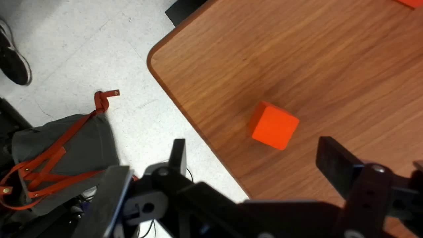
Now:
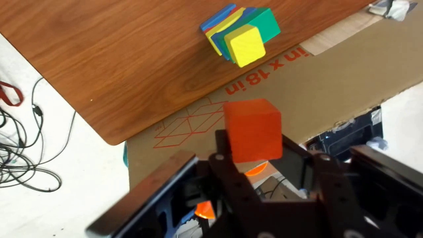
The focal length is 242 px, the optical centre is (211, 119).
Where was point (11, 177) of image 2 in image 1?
out of view
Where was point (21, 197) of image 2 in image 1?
out of view
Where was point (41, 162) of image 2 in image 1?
out of view
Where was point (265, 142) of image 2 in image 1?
moved
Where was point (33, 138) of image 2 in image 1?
[145, 231]
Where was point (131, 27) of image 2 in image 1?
[396, 119]
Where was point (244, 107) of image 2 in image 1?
moved
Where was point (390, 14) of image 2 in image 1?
out of view
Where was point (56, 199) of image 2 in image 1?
out of view
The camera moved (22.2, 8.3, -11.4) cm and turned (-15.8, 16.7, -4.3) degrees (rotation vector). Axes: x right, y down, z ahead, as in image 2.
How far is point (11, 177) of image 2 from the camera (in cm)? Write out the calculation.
Same point in image 1: out of view, so can't triangulate
Depth by eye ≈ 130.4 cm
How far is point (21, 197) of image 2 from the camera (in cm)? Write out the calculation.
Same point in image 1: out of view, so can't triangulate
Depth by eye ≈ 138.6 cm
